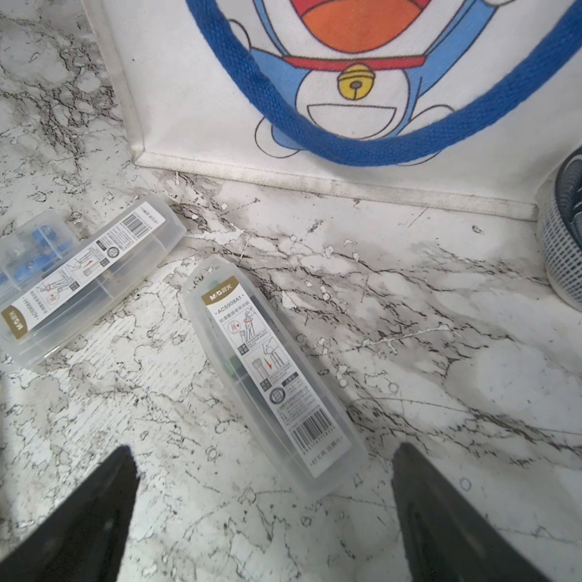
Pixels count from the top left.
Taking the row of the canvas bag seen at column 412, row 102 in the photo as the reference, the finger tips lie below it.
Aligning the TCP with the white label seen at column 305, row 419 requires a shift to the right.
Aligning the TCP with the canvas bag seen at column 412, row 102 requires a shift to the right.
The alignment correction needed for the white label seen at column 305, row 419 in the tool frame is 2 cm right and 5 cm down.
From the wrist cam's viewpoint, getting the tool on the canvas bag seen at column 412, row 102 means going up.
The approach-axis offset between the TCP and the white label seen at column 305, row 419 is 6 cm.
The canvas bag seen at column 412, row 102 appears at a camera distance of 18 cm.
